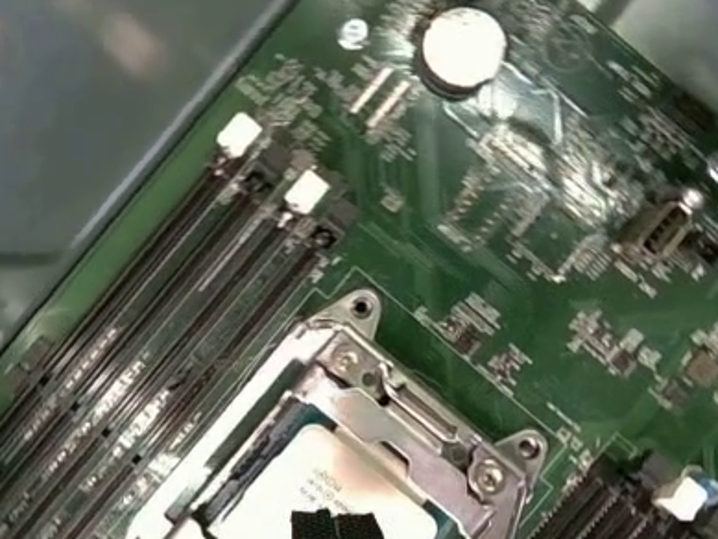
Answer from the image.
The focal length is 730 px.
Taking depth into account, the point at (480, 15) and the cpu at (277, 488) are 12.7 centimetres apart.
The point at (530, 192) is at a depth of 19.2 centimetres.
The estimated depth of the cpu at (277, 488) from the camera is 17.9 centimetres.
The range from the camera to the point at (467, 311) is 19.0 centimetres.
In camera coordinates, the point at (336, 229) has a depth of 16.9 centimetres.
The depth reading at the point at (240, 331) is 18.4 centimetres.
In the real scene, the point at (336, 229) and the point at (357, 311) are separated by 2.9 centimetres, point to point.
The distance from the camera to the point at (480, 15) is 18.4 centimetres.
